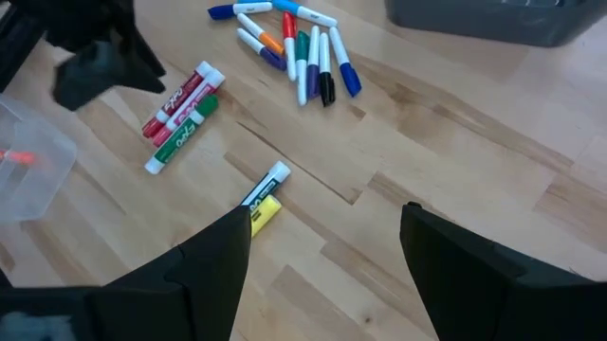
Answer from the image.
shallower of point <43, 315> and point <53, 56>	point <43, 315>
measured depth of point <454, 118>	298 mm
estimated depth of point <245, 61>	379 mm
point <576, 76> camera distance	275 mm
